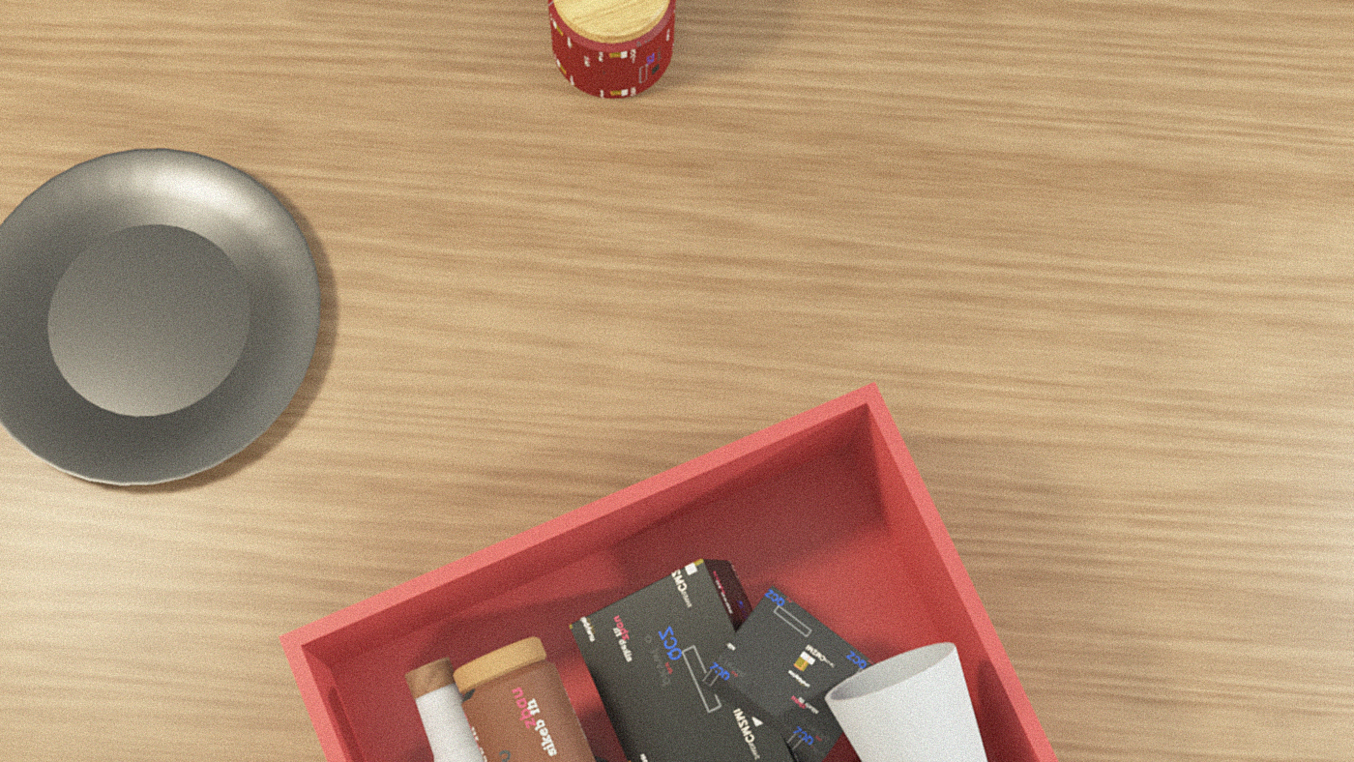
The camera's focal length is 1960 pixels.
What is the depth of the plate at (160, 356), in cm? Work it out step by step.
True size ≈ 23.8 cm
Opposite edges: (160, 148), (160, 482)
Size in the image = 482 − 148 = 334 px
Depth = focal length × true size ÷ size in the image = 1960 × 23.8 ÷ 334 = 139.7 cm
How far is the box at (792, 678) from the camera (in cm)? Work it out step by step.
True size ≈ 7.5 cm
Opposite edges: (760, 721), (830, 629)
Size in the image = √((830 − 760)² + (721 − 629)²) = 116 px
Depth = focal length × true size ÷ size in the image = 1960 × 7.5 ÷ 116 = 126.7 cm
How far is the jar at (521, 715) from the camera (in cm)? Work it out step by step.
True size ≈ 6.1 cm
Opposite edges: (474, 735), (568, 696)
Size in the image = √((568 − 474)² + (735 − 696)²) = 102 px
Depth = focal length × true size ÷ size in the image = 1960 × 6.1 ÷ 102 = 117.2 cm
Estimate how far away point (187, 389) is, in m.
1.343
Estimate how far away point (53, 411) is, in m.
1.330
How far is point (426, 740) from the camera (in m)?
1.286
